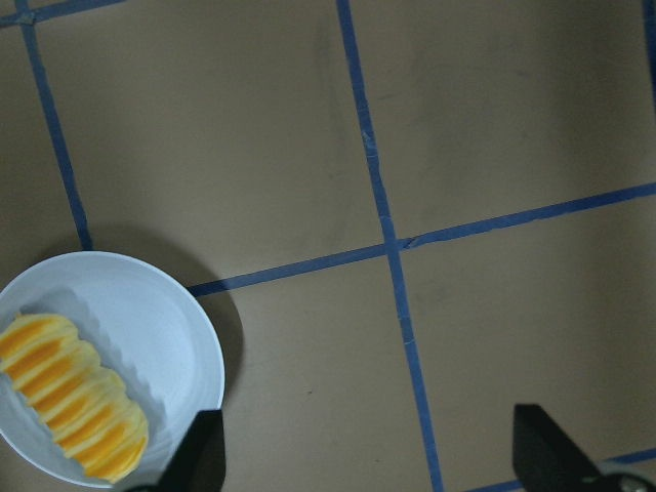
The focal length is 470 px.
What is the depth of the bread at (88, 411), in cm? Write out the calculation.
Physical size ≈ 15.0 cm
Opposite edges: (16, 318), (133, 469)
Size in the image = √((133 − 16)² + (469 − 318)²) = 191 px
Distance = focal length × physical size / size in the image = 470 × 15.0 / 191 = 36.9 cm
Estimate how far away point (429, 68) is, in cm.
37.8
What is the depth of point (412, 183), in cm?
39.0
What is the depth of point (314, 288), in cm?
40.1
